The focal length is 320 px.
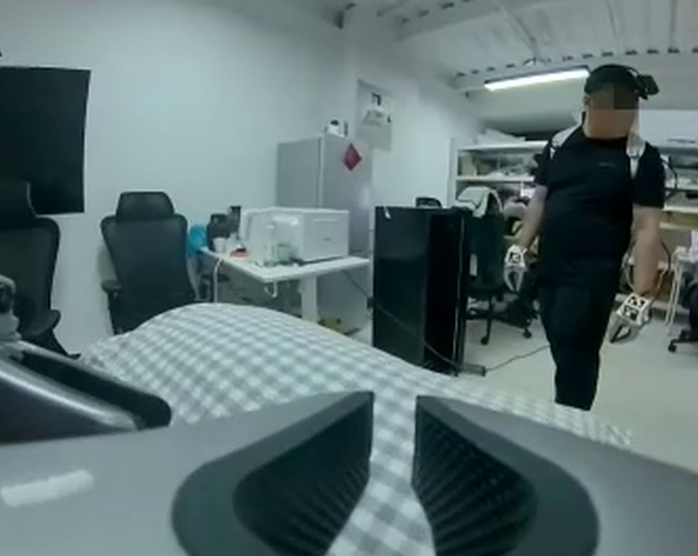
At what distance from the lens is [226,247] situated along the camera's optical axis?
1656 millimetres

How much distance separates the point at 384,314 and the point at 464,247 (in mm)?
575

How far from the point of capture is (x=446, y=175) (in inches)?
148.38

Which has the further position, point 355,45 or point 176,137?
point 355,45

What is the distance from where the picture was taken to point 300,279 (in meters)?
1.37

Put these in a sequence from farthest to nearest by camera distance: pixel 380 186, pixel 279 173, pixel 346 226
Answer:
pixel 380 186, pixel 279 173, pixel 346 226

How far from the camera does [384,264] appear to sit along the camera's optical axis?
160.8 centimetres

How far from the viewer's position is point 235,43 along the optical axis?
1.95 meters

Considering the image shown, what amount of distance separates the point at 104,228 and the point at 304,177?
1216mm

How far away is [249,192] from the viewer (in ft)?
7.34

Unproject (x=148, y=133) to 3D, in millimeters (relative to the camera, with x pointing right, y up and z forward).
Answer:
(-1265, 847, 1743)

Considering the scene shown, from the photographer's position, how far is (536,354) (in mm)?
2137

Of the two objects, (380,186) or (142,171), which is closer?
(142,171)

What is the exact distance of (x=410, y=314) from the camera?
5.067ft

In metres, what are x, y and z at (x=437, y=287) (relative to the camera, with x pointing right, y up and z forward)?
(0.471, -0.056, 1.677)

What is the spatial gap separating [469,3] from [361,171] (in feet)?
7.19

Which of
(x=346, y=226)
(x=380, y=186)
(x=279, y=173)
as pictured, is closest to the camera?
(x=346, y=226)

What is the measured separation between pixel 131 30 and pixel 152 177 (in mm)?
999

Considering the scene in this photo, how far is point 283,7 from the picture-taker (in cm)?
210.9

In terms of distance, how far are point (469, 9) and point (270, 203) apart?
8.830 feet

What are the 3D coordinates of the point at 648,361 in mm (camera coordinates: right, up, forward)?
(2285, -733, 1847)

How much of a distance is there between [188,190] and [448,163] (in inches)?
120.29

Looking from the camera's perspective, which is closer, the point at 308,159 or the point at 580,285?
the point at 580,285
